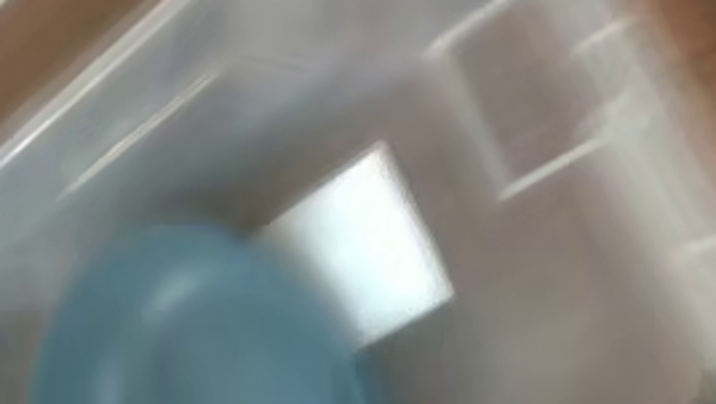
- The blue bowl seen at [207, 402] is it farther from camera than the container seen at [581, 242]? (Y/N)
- Y.
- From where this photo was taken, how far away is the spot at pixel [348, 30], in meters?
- Roughly 0.388 m.
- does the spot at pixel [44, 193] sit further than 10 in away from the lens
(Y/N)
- Y.
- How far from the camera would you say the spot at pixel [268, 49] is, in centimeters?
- Roughly 41.3 cm.
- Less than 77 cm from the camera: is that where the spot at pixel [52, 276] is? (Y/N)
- Y.
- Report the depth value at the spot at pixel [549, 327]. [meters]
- Roughly 0.346 m.
